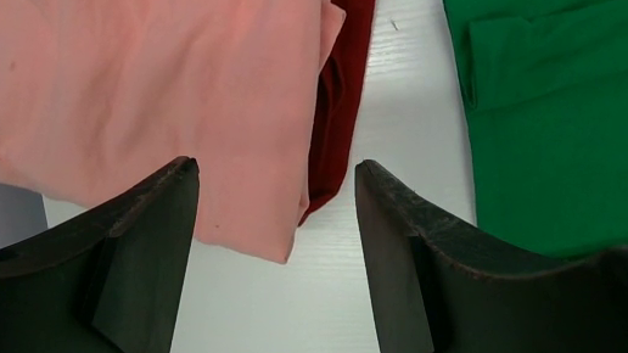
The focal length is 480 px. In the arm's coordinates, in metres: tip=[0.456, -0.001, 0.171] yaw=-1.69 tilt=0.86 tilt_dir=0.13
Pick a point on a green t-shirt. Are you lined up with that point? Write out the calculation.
Green t-shirt: at (565, 45)
Where the gripper would land if lowered vertically: (349, 125)
Offset right in the picture ≈ 0.117 m
Offset up in the picture ≈ 0.044 m
Picture right, in the arm's axes = (cos(yaw), sin(yaw)) = (cos(-1.69), sin(-1.69)) = (-0.119, -0.993)
Picture up, in the arm's axes = (-sin(yaw), cos(yaw)) = (0.993, -0.119)
Move = offset right × picture right + offset up × picture up = 0.117 × (-0.119, -0.993) + 0.044 × (0.993, -0.119) = (0.030, -0.121) m
Target = tip + move = (0.456, -0.001) + (0.030, -0.121) = (0.486, -0.122) m
Length of the move = √(0.030² + (-0.121)²) = 0.125 m
Lined up (within 0.02 m)? 0.125 ≥ 0.02, so no
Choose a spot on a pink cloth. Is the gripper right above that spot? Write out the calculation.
Pink cloth: at (138, 15)
Where the gripper would land if lowered vertically: (349, 125)
Offset right in the picture ≈ -0.119 m
Offset up in the picture ≈ 0.067 m
Picture right, in the arm's axes = (cos(yaw), sin(yaw)) = (cos(-1.69), sin(-1.69)) = (-0.119, -0.993)
Picture up, in the arm's axes = (-sin(yaw), cos(yaw)) = (0.993, -0.119)
Move = offset right × picture right + offset up × picture up = -0.119 × (-0.119, -0.993) + 0.067 × (0.993, -0.119) = (0.081, 0.110) m
Target = tip + move = (0.456, -0.001) + (0.081, 0.110) = (0.537, 0.109) m
Length of the move = √(0.081² + 0.110²) = 0.137 m
Lined up (within 0.02 m)? 0.137 ≥ 0.02, so no
